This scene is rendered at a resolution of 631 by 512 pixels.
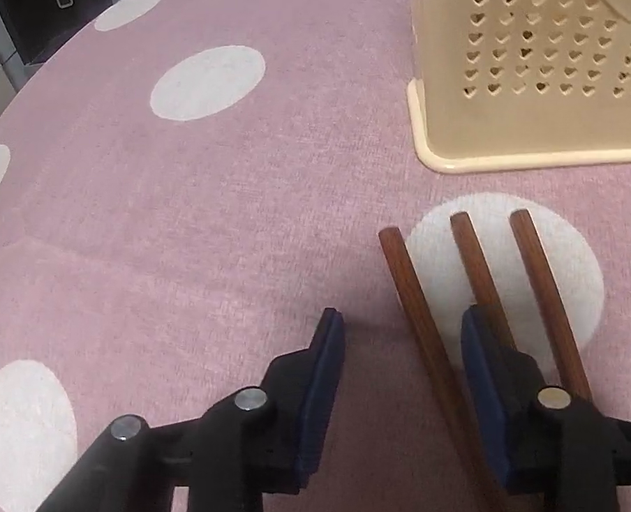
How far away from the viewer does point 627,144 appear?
137 millimetres

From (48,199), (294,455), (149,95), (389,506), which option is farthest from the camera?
(149,95)

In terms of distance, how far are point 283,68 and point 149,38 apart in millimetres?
136

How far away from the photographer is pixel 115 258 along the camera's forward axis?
0.167 metres

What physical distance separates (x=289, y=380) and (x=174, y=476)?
0.113ft

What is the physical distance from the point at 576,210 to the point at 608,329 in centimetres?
4.9

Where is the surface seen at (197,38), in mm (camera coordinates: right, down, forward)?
(-86, -141, 254)

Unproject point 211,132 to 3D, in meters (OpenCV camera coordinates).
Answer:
(-0.051, -0.057, 0.196)

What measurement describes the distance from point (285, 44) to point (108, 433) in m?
0.220

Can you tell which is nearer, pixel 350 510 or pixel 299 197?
pixel 350 510

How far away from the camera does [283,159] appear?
0.177 m

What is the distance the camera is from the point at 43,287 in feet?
0.550

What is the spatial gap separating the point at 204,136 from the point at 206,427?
0.497 feet

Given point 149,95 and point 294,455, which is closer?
point 294,455

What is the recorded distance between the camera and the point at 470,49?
11.1cm

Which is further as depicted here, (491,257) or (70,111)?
(70,111)

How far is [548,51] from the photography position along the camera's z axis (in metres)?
0.107

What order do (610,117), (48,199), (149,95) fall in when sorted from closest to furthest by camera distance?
(610,117) → (48,199) → (149,95)

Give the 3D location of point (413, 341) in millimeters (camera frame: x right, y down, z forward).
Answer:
(29, 27, 127)

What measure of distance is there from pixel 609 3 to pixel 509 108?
5.2cm

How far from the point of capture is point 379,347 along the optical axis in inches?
5.06

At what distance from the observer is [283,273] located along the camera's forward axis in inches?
5.83

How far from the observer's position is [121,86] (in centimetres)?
24.1
